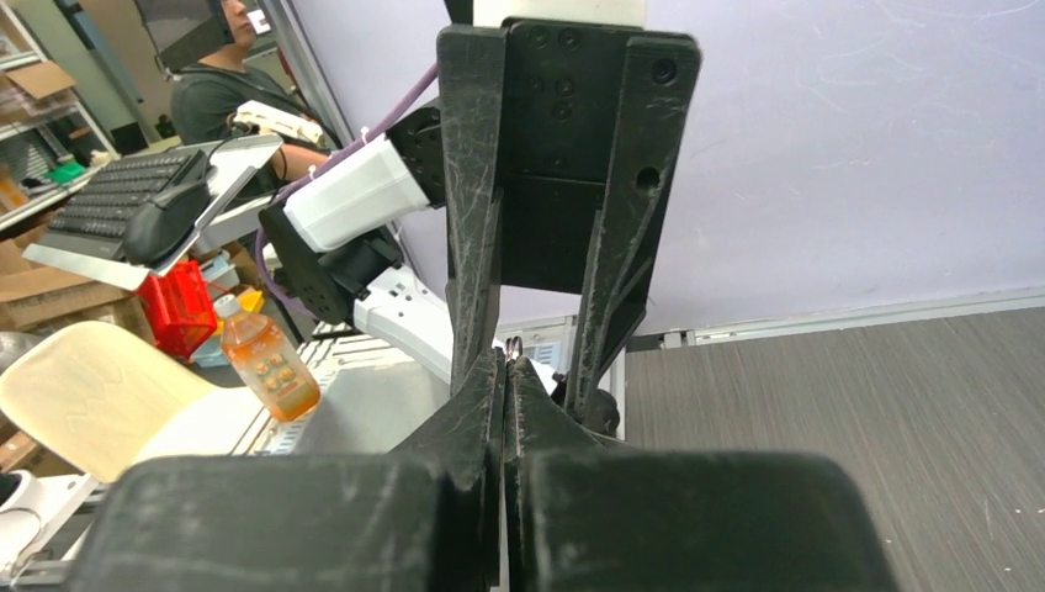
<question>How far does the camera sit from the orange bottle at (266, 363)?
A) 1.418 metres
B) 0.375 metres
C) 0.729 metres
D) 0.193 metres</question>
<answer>C)</answer>
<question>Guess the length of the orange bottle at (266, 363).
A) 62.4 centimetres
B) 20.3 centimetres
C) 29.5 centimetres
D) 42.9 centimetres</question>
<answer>B)</answer>
